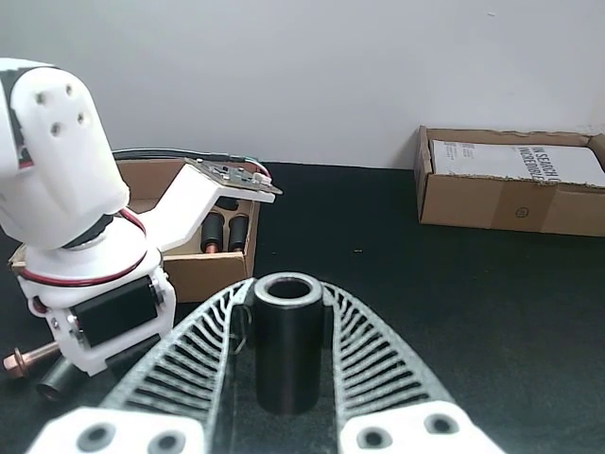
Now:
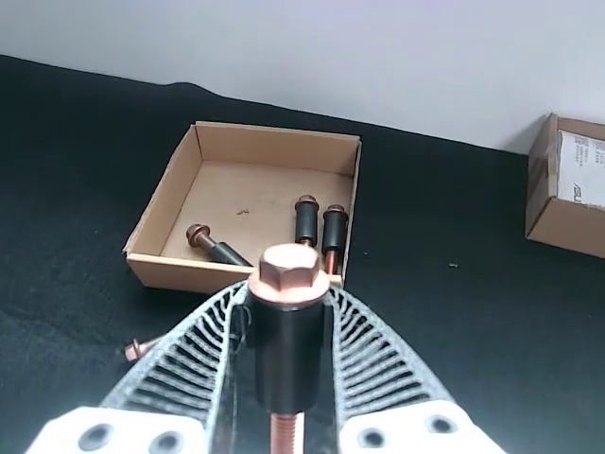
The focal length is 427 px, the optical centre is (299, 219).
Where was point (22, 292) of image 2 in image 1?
out of view
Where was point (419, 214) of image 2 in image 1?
[322, 218]
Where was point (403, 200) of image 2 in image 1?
[307, 210]
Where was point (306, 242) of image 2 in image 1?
[211, 241]
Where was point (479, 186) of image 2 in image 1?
[374, 194]
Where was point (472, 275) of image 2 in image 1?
[375, 256]
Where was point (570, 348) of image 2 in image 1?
[473, 298]
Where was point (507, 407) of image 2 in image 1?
[422, 352]
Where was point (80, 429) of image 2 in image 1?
on the gripper
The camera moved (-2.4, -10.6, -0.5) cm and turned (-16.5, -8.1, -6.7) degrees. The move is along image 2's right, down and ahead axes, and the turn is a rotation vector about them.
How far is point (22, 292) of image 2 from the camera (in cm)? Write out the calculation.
In image 1: out of view, so can't triangulate
Depth ≈ 33.8 cm
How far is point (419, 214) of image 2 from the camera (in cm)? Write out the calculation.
In image 1: (322, 218)
Lens distortion: small
Corrected for the turn = (322, 218) rotated by (16.5, 8.1, 6.7) degrees = (394, 97)
Disparity in y = 97 - 214 = -117 px
Pixels from centre = 97 - 219 = -122 px
Depth = (focal length · move down - pixels from centre · move ahead) / disparity = (427 · (-10.6) - (-122) · (-0.5)) / (-117) = (-4526.2 - 61) / (-117) = -4587.2 / (-117) = 39.2 cm
